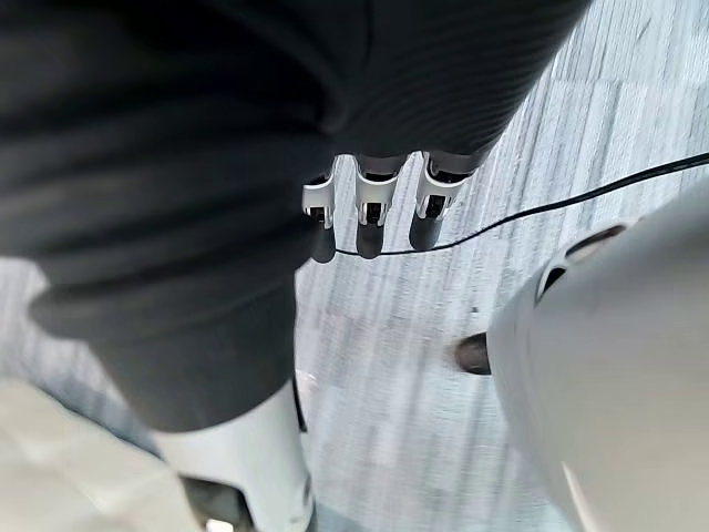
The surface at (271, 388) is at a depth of 7.1 cm.
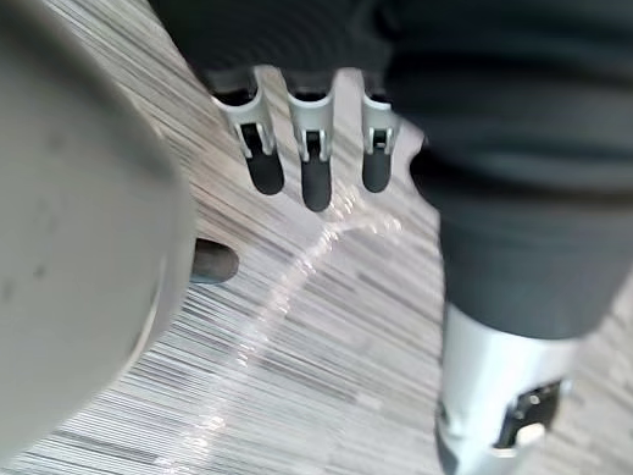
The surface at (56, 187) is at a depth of 13.4 cm.
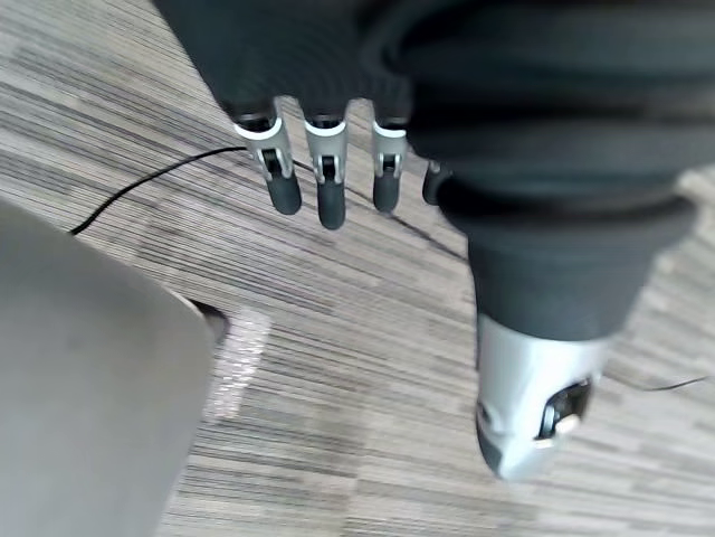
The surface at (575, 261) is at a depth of 6.9 cm.
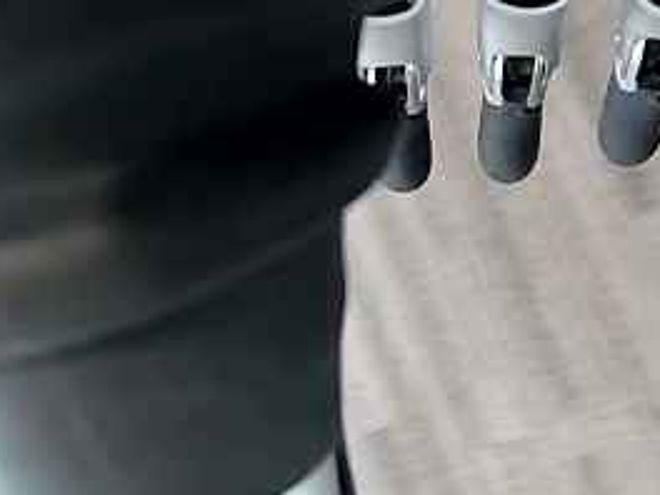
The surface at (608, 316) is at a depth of 56.3 cm.
